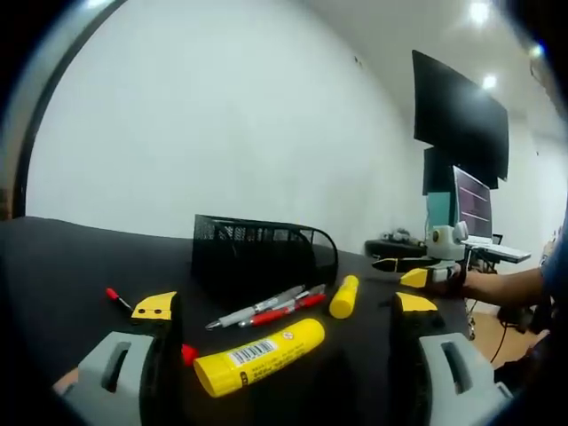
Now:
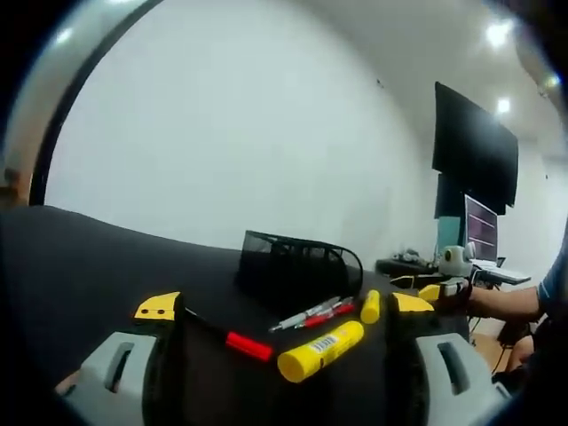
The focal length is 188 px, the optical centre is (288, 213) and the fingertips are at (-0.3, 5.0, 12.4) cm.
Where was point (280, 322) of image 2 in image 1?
[220, 319]
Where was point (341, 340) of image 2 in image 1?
[282, 347]
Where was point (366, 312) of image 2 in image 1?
[336, 305]
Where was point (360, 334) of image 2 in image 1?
[320, 336]
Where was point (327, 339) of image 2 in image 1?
[258, 346]
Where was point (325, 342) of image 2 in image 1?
[253, 349]
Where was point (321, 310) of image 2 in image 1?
[277, 303]
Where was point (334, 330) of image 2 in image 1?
[277, 332]
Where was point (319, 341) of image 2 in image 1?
[247, 347]
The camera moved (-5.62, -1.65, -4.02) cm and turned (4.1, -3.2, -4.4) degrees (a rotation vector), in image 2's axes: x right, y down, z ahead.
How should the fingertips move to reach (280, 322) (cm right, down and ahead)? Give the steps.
In image 1: (220, 319)
Lens distortion: too large to triangulate
Depth: about 19.1 cm
Right of the camera: about -0.9 cm
Down from the camera: about 12.5 cm
Offset = (right, down, depth) - fingertips = (-0.9, 12.5, 19.1) - (-0.3, 5.0, 12.4) = (-0.6, 7.5, 6.7) cm
Would closing now pinch that exact spot? no
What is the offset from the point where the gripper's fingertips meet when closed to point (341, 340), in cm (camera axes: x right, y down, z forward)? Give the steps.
In image 1: (282, 347)
Lens distortion: too large to triangulate
Depth: about 14.3 cm
Right of the camera: about 4.9 cm
Down from the camera: about 11.9 cm
Offset = (right, down, depth) - fingertips = (4.9, 11.9, 14.3) - (-0.3, 5.0, 12.4) = (5.2, 6.9, 1.9) cm
Would closing now pinch that exact spot? no
